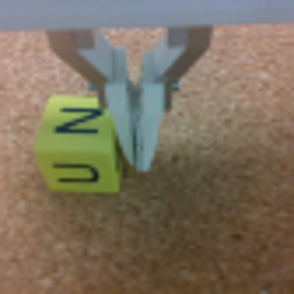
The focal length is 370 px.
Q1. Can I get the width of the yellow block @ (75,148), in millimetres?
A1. About 37 mm

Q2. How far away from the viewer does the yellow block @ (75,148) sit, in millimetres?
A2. About 169 mm

